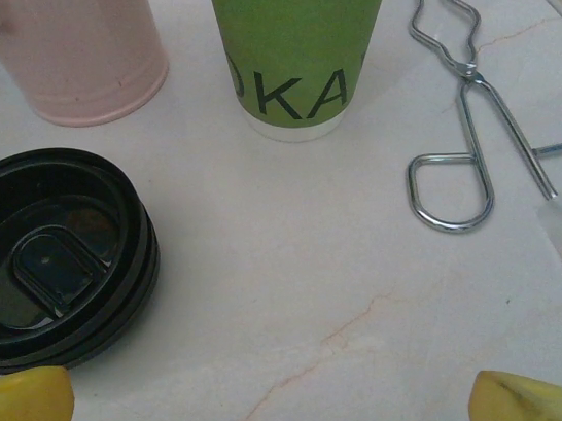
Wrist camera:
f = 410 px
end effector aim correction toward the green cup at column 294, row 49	Right by 0.9 cm; up by 6.9 cm
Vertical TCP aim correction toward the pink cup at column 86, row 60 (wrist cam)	Up
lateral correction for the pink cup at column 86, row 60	Left
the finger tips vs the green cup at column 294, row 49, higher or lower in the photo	Lower
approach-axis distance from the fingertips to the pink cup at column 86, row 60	15.5 cm
